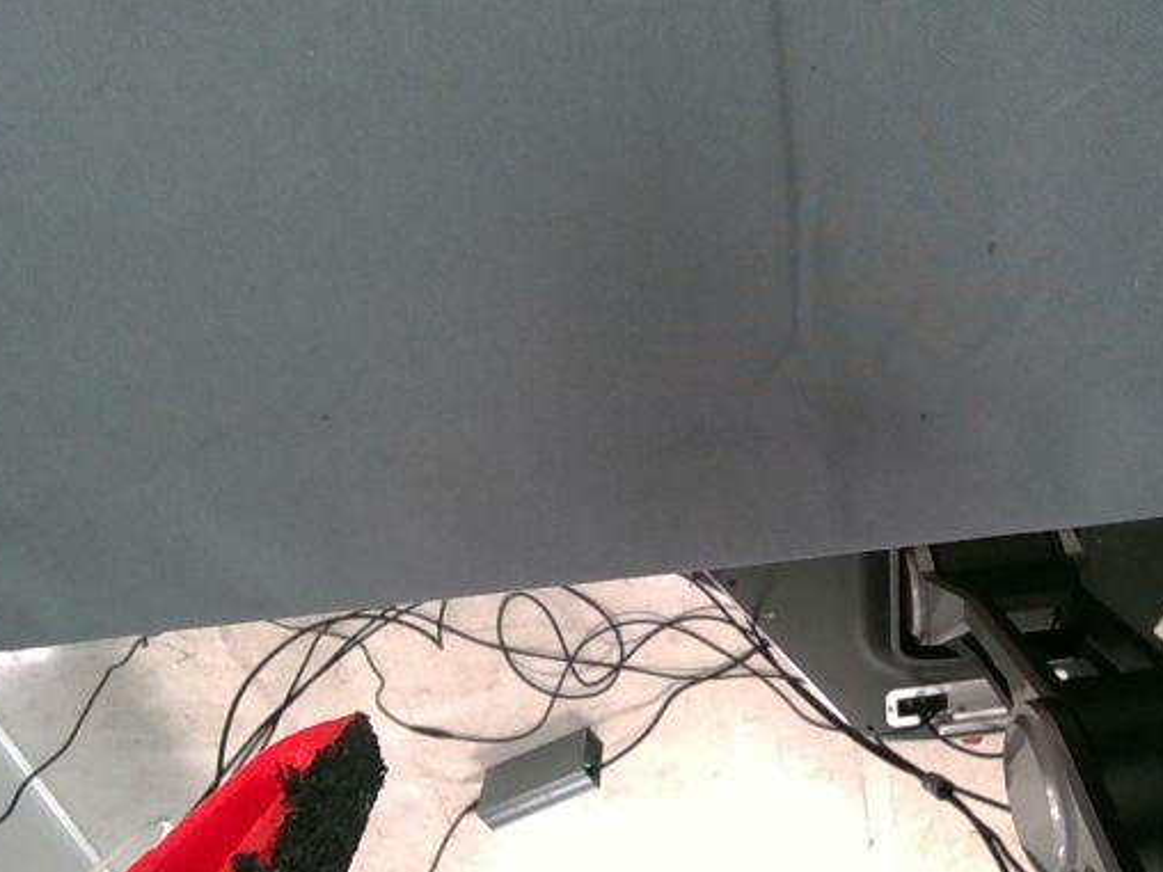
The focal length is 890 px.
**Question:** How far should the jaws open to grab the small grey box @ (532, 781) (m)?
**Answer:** 0.09 m

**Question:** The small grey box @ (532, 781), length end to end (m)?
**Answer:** 0.23 m

